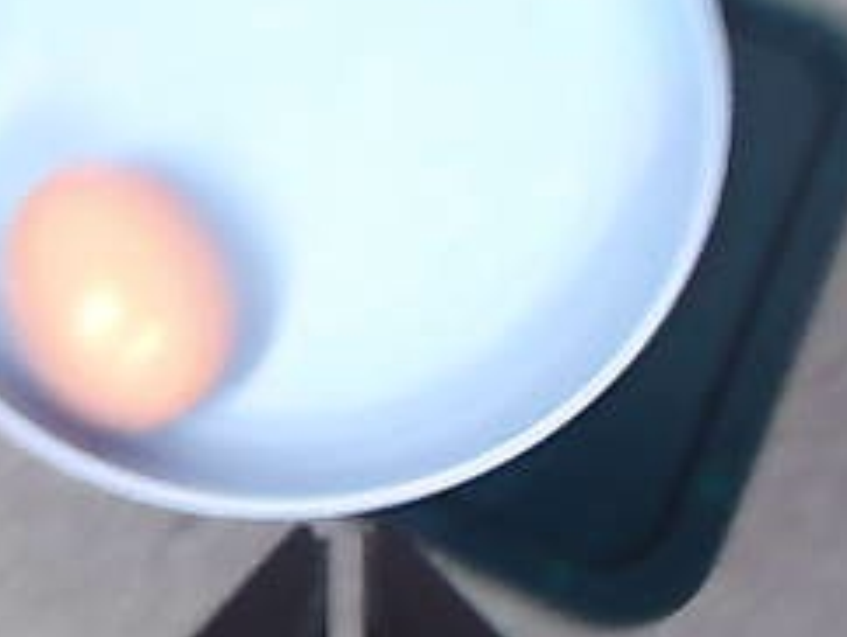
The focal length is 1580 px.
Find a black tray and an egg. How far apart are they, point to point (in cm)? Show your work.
Black tray: pixel (607, 519), depth ≈ 35.4 cm
Egg: pixel (117, 281), depth ≈ 32.7 cm
Difference across the image ≈ 11.9 cm
Depth difference = 35.4 − 32.7 = 2.7 cm
Straight-line distance = √(difference across the image² + depth difference²) = √(11.9² + 2.7²) = 12.2 cm
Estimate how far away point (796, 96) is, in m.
0.392
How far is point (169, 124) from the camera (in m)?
0.383
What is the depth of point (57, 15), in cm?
38.8
